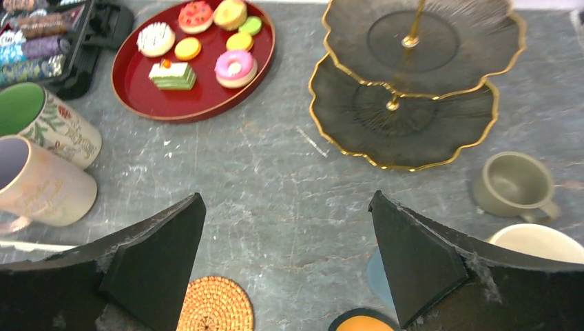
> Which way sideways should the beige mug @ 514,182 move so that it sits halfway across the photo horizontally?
left
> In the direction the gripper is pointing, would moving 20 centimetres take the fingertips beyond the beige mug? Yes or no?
yes
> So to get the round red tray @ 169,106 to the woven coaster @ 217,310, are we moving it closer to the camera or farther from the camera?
closer
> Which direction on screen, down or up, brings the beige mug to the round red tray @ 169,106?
up
